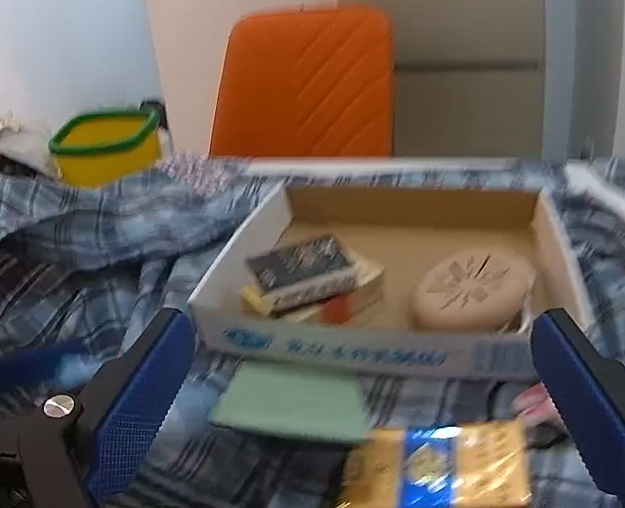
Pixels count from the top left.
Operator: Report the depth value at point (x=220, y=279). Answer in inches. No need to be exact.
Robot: 12 inches
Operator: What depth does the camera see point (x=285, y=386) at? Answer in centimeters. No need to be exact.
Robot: 24 centimeters
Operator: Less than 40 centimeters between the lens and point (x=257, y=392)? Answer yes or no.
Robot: yes
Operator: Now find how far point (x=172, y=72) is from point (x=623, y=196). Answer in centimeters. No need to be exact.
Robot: 181 centimeters
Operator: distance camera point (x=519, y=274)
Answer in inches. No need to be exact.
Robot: 10 inches
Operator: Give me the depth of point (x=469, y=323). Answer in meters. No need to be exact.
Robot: 0.26 meters
